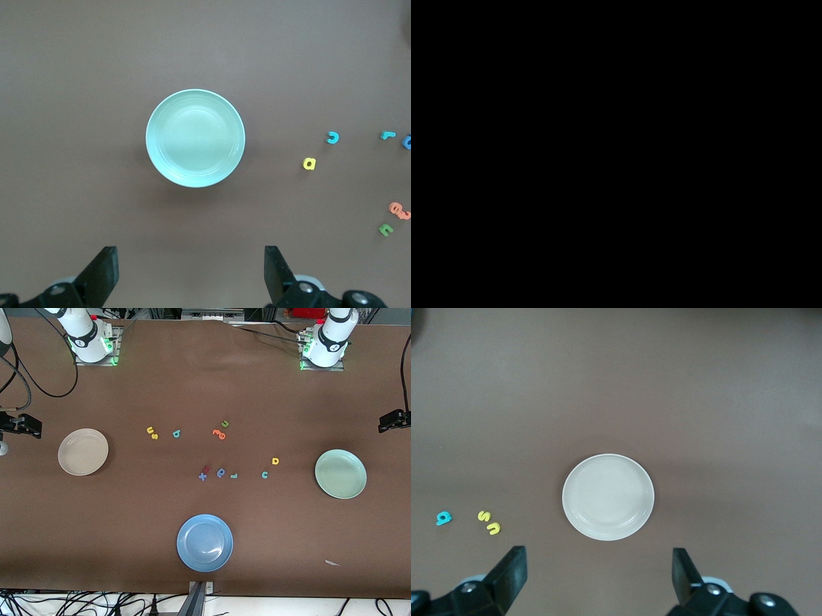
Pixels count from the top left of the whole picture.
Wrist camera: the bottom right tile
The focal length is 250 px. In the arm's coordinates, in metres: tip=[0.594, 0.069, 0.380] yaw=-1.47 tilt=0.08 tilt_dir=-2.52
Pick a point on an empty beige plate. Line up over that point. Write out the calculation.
Empty beige plate: pixel (608, 497)
Going straight down, the gripper lands at: (603, 458)
Gap right in the image ≈ 0.009 m
Gap up in the image ≈ -0.089 m
Image right, in the arm's axes = (cos(yaw), sin(yaw)) = (cos(-1.47), sin(-1.47)) = (0.101, -0.995)
Image up, in the arm's axes = (-sin(yaw), cos(yaw)) = (0.995, 0.101)
Move = gap right × image right + gap up × image up = 0.009 × (0.101, -0.995) + (-0.089) × (0.995, 0.101) = (-0.088, -0.018) m
Target = tip + move = (0.594, 0.069) + (-0.088, -0.018) = (0.506, 0.051) m
Length of the move = √((-0.088)² + (-0.018)²) = 0.090 m
Lined up before the move (within 0.02 m)? 0.090 ≥ 0.02, so no
